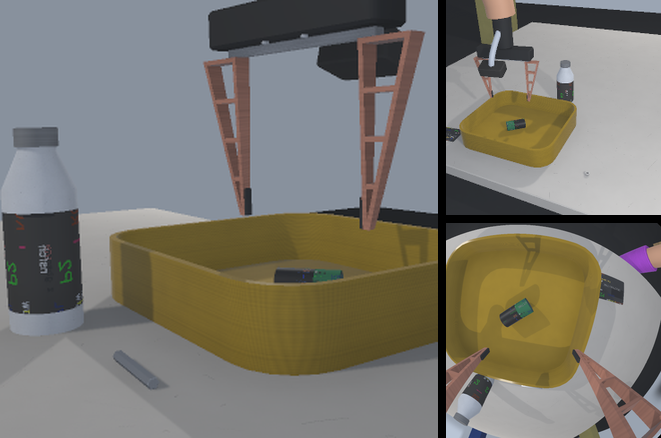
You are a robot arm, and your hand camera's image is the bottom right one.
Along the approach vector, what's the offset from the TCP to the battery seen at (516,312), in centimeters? 4.4
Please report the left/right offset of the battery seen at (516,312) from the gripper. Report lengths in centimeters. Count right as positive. -2.3
